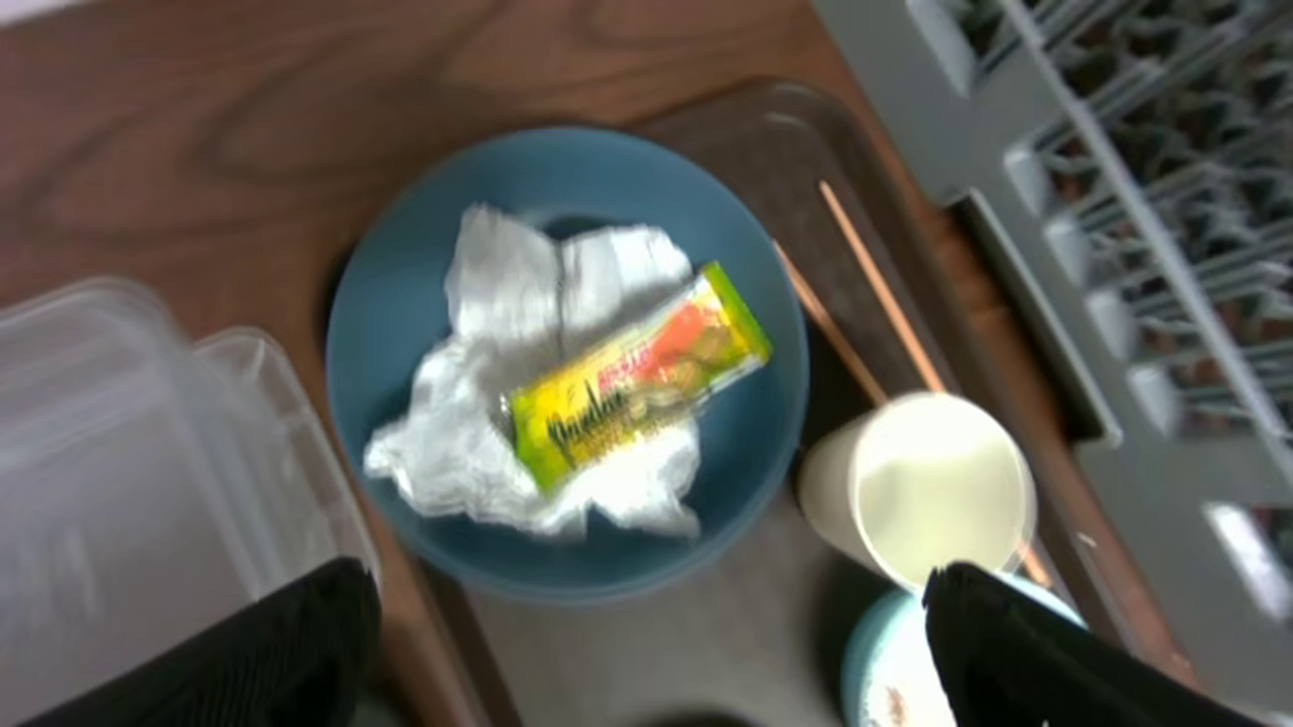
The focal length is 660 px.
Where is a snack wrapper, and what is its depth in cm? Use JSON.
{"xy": [639, 382], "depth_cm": 29.6}
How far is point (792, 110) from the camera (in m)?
0.367
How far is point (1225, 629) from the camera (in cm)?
32.1
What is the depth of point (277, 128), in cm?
32.8
